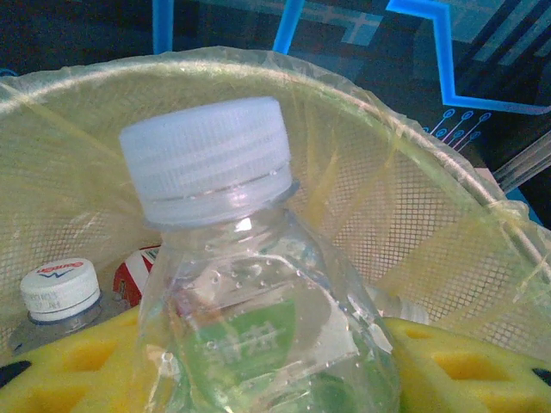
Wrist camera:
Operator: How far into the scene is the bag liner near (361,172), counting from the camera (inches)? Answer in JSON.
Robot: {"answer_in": 7.4}
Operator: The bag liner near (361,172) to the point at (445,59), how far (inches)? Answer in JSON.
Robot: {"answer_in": 12.2}
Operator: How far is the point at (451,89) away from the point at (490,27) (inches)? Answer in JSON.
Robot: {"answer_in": 3.5}
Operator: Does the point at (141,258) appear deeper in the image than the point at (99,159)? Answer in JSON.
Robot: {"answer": true}
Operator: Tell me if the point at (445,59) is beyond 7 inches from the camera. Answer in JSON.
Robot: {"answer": true}
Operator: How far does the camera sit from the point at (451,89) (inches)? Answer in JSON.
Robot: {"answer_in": 17.7}
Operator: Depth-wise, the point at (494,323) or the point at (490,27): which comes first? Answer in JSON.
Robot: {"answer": "point at (494,323)"}
